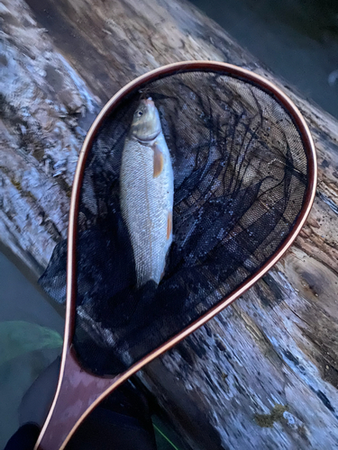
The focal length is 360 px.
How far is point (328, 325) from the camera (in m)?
0.444
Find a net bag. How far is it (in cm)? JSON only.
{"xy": [208, 211], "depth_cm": 47.2}
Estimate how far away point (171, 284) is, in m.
0.445
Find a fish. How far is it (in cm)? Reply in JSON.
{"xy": [147, 193], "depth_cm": 45.5}
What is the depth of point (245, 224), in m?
0.455
